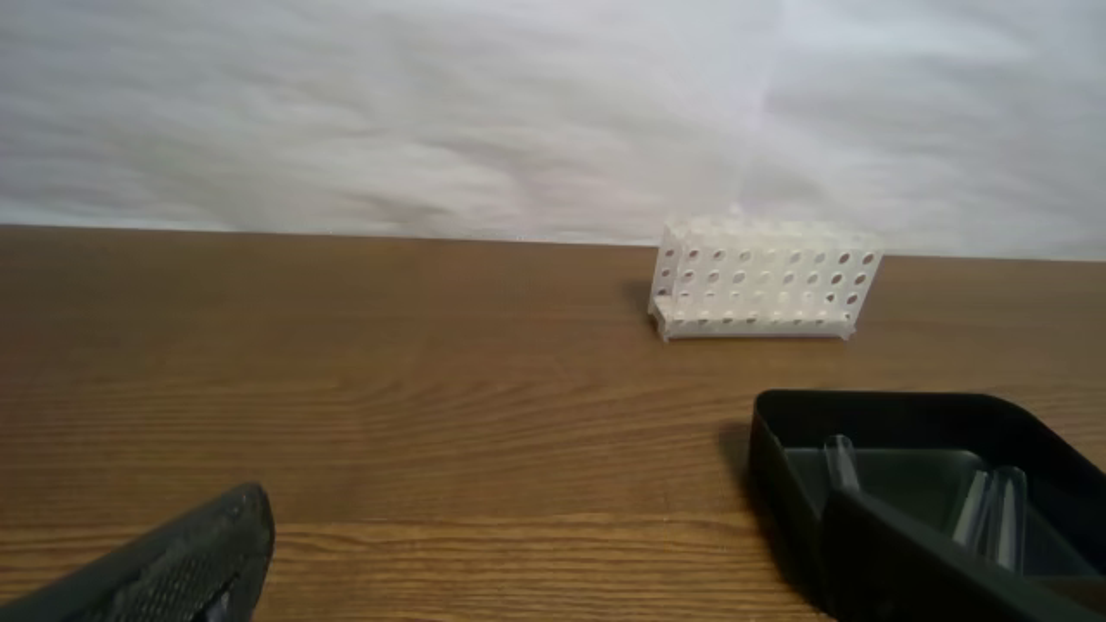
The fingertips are 17.5 centimetres off the table.
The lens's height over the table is 25.5 centimetres.
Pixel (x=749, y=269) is 6.6 centimetres above the table.
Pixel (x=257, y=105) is 13.3 centimetres above the table.
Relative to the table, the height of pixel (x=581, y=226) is 1.9 centimetres.
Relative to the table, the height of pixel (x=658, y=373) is 0.0 centimetres.
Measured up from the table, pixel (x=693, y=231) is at 9.2 centimetres.
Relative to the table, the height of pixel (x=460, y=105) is 14.4 centimetres.
